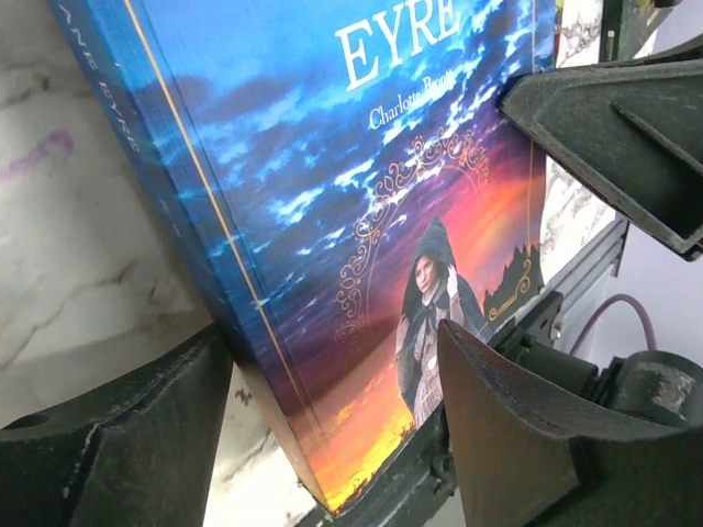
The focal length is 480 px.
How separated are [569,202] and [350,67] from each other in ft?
1.148

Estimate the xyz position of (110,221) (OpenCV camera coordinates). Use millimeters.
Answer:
(-62, -11, 122)

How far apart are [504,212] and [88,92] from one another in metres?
0.148

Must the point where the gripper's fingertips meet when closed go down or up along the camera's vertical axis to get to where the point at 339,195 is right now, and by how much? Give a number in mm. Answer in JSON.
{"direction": "up", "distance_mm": 38}

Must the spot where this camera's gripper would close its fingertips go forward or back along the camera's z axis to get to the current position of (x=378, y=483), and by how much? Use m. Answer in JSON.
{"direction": "forward", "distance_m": 0.135}

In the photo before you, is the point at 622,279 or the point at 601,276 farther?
the point at 622,279

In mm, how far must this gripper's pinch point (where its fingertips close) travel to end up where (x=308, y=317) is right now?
24

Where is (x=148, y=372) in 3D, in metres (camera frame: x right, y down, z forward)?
(-0.042, 0.023, 0.098)

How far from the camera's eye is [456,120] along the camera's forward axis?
5.88 inches

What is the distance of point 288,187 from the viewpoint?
0.355 feet

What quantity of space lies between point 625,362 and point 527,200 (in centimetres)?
21.4

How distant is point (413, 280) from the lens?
0.157m

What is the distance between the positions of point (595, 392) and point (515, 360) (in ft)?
0.197

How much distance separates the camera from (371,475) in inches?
6.77

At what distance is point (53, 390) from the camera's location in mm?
123

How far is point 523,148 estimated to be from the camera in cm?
18.6

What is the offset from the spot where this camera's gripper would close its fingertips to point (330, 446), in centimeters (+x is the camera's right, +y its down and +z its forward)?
(-0.2, 3.7, 0.1)

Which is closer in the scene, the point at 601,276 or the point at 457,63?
the point at 457,63

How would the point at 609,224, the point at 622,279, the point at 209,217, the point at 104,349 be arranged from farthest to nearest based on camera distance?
1. the point at 622,279
2. the point at 609,224
3. the point at 104,349
4. the point at 209,217

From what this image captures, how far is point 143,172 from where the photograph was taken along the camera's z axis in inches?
3.88

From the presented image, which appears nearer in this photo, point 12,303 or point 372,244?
point 12,303

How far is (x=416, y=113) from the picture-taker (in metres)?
0.133

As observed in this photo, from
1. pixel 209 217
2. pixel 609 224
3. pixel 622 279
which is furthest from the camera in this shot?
pixel 622 279

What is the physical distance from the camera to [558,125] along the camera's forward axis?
16.4 cm

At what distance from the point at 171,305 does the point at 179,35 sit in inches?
3.28

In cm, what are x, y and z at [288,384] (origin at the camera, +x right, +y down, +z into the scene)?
(-1.7, 3.3, 12.9)

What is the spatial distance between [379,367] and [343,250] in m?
0.048
